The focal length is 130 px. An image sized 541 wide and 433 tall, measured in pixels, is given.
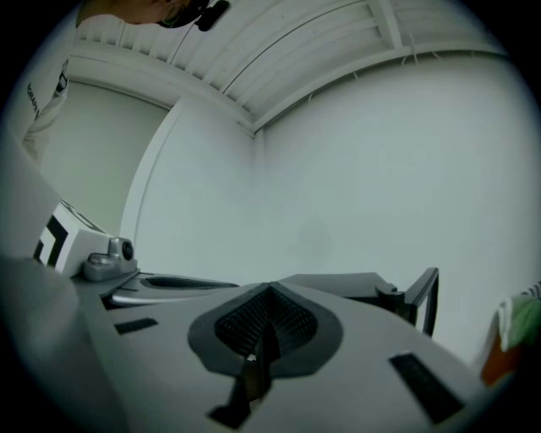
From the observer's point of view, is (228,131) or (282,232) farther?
(228,131)

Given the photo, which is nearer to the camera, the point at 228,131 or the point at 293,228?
the point at 293,228

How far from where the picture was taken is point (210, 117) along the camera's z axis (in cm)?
105.2

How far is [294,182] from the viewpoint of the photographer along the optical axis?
3.374 ft

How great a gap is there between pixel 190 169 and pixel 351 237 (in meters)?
1.215

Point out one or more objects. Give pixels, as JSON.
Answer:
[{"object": "door", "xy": [108, 156]}]

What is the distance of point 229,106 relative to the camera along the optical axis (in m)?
1.153

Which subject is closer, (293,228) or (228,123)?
(293,228)

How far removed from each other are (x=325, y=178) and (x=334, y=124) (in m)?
0.512

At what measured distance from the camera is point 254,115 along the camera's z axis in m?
1.410

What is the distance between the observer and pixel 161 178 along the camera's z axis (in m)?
0.696

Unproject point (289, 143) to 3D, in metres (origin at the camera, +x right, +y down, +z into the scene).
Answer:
(0.176, -0.727, 1.151)

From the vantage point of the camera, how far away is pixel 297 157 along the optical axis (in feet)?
3.458

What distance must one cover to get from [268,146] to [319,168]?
747mm

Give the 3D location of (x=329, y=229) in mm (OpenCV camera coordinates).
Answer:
(370, 81, 776)

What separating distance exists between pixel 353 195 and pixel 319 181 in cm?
27.2

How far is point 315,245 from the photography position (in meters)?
0.814

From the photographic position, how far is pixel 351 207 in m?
0.708
